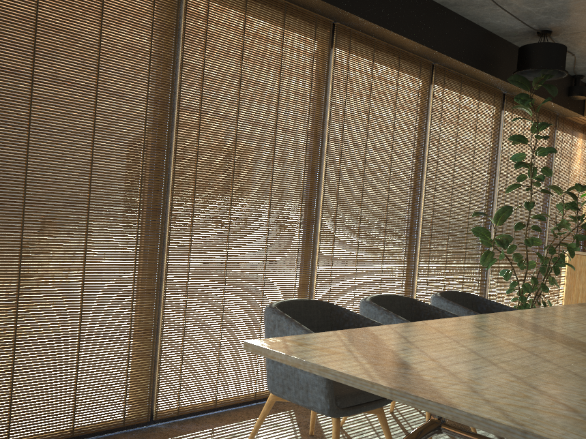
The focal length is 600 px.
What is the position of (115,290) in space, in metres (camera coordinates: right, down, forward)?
(-1.10, 0.44, 3.73)

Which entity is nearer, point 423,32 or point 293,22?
point 293,22

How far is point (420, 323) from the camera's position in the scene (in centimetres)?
334

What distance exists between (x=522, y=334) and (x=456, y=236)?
3.32m

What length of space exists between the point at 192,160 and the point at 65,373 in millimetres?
1565

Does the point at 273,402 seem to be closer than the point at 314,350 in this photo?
No

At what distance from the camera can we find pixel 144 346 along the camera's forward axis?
3.90m

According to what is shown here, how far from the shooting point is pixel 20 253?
331 cm

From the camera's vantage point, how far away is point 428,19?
5.47 meters

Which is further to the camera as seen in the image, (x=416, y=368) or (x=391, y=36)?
(x=391, y=36)

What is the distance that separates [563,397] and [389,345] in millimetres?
789

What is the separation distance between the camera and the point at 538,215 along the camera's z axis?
666cm

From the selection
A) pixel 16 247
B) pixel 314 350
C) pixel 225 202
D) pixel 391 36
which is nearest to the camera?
pixel 314 350

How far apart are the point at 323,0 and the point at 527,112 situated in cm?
357

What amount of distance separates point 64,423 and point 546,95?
20.7 feet

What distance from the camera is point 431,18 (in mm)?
5500

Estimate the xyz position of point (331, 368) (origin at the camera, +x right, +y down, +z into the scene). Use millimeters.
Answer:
(137, 536, 2169)

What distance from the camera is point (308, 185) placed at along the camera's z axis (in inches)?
192

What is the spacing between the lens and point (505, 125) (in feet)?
23.3

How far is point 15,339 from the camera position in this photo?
3310 mm

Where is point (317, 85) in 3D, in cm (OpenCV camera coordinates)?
(20, -107, 488)

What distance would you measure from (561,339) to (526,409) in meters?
1.51

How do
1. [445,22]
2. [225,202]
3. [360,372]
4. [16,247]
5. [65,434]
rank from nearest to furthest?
1. [360,372]
2. [16,247]
3. [65,434]
4. [225,202]
5. [445,22]
